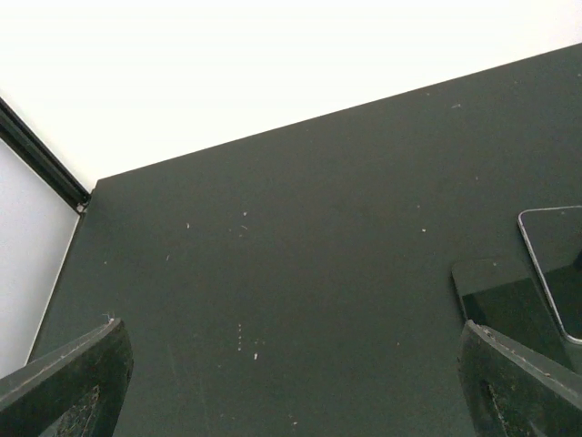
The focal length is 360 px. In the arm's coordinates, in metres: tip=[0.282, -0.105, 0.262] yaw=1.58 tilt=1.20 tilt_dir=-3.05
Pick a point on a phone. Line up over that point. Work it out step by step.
Phone: at (550, 229)
Where the gripper would land: below the image
Error right in the image ≈ 0.229 m
Error up in the image ≈ 0.213 m
Image right, in the arm's axes = (cos(yaw), sin(yaw)) = (cos(1.58), sin(1.58)) = (-0.009, 1.000)
Image up, in the arm's axes = (-sin(yaw), cos(yaw)) = (-1.000, -0.009)
Move = error right × image right + error up × image up = 0.229 × (-0.009, 1.000) + 0.213 × (-1.000, -0.009) = (-0.215, 0.227) m
Goal = tip + move = (0.282, -0.105) + (-0.215, 0.227) = (0.067, 0.122) m
Length of the move = √((-0.215)² + 0.227²) = 0.313 m
Lined up before the move (within 0.02 m)? 0.313 ≥ 0.02, so no
